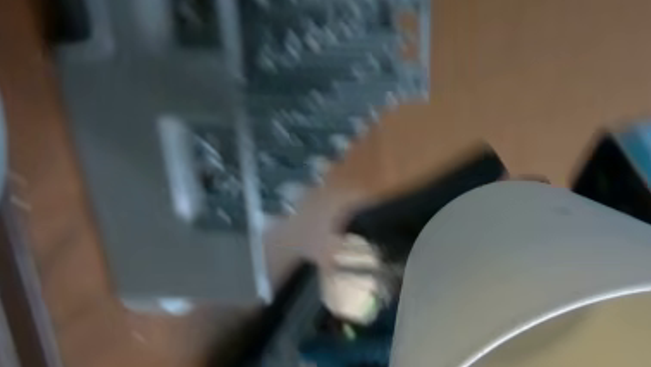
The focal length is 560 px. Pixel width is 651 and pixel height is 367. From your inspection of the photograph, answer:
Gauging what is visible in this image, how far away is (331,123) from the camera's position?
1.704 feet

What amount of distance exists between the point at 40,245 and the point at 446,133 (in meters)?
0.683

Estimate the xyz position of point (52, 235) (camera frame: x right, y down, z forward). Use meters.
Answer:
(-0.144, 0.028, 0.308)

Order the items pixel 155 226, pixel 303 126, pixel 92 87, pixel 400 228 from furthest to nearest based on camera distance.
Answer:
pixel 303 126 → pixel 155 226 → pixel 92 87 → pixel 400 228

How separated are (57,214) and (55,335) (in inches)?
2.62

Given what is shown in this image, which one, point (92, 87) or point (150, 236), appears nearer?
point (92, 87)

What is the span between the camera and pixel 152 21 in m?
0.279

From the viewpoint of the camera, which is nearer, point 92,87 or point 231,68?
point 231,68

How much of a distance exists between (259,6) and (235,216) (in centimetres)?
22.8

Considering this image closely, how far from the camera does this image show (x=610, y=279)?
6.6 cm

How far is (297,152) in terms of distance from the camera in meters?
0.470

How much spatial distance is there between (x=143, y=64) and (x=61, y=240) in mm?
108

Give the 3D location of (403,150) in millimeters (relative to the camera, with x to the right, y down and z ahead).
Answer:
(130, -53, 922)

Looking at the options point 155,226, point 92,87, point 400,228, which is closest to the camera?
point 400,228

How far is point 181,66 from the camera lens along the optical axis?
28.2cm

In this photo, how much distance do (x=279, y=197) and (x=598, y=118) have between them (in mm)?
579

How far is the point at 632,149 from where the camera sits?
19.6cm

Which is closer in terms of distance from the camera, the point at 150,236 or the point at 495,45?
the point at 150,236

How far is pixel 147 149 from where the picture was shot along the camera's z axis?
306 millimetres

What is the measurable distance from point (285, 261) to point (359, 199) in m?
0.261

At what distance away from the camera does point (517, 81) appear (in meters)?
0.814

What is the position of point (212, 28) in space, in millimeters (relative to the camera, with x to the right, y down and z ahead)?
(-52, -71, 271)

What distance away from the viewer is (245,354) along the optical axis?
0.497 metres
